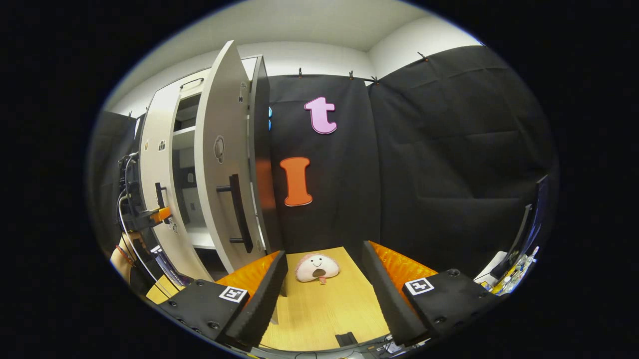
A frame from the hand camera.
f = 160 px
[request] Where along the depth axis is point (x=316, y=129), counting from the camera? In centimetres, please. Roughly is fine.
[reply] 94
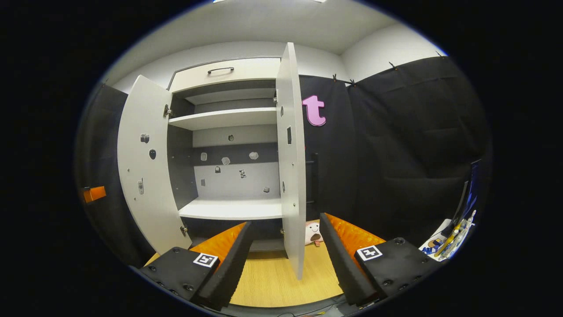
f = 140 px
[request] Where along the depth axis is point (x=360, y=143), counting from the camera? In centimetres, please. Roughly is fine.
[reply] 111
